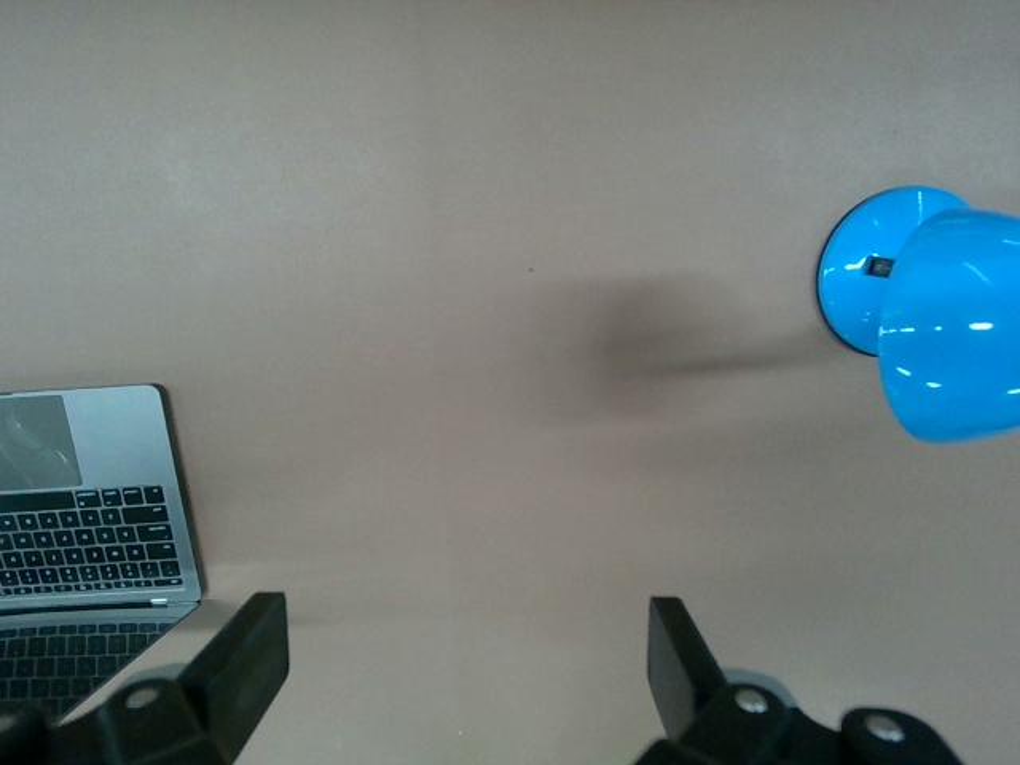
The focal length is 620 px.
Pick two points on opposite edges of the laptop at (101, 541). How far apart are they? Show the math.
Physical size: about 23.7 cm
Endpoints: (101, 388), (101, 684)
Apparent size = 684 - 388 = 296 px
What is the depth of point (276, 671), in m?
0.14
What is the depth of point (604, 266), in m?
0.52
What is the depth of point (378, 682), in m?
0.60
